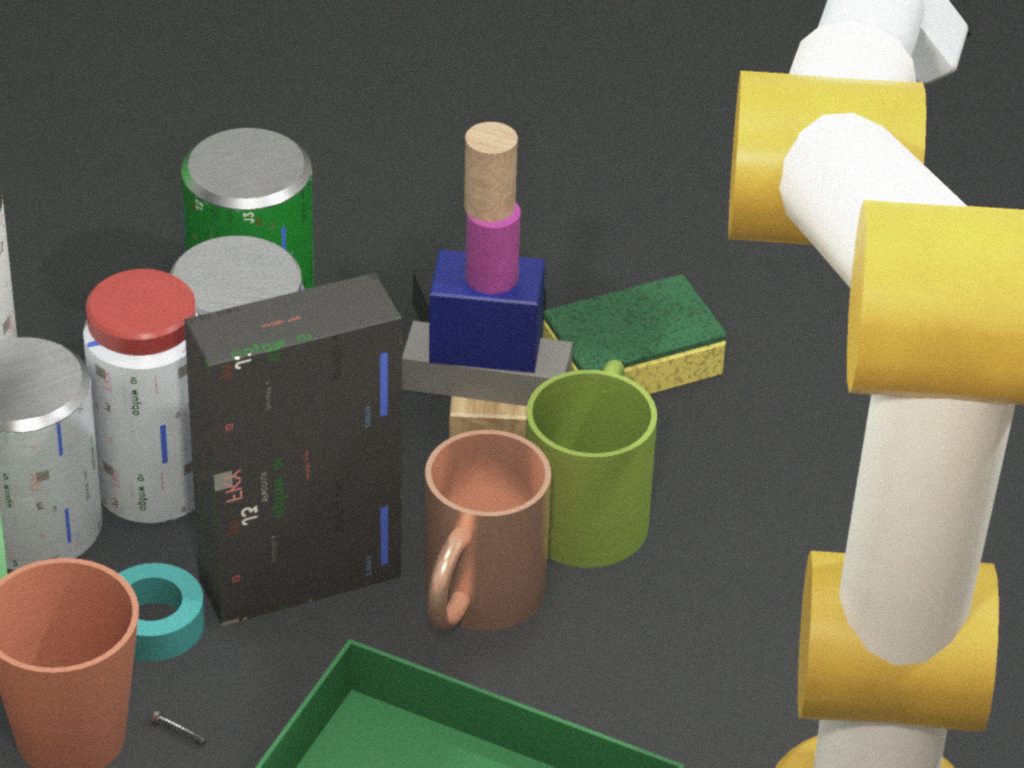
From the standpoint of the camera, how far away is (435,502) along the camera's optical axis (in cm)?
162.6

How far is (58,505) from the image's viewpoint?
166.2 cm

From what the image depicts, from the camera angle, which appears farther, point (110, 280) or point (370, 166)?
point (370, 166)

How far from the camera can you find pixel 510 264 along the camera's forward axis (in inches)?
67.42

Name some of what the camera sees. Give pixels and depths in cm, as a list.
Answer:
- box (296, 446): 160.2 cm
- cylinder (490, 171): 167.2 cm

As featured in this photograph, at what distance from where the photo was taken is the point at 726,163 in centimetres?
197.8

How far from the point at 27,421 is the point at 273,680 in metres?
0.185

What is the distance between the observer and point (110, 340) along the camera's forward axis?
163.5cm

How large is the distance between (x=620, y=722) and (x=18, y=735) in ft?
1.007

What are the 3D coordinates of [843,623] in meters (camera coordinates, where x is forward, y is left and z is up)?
(1.429, -0.151, -0.109)

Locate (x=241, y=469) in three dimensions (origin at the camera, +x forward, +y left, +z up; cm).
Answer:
(159.7, 13.7, -4.3)

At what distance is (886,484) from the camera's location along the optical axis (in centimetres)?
133.7

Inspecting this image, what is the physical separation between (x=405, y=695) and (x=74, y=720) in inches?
6.84

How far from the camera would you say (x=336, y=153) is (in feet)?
6.482

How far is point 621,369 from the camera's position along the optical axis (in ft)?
5.665

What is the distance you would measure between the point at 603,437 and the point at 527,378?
57mm

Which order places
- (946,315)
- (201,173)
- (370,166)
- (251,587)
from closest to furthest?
(946,315) < (251,587) < (201,173) < (370,166)

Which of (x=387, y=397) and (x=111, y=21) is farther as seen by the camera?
(x=111, y=21)
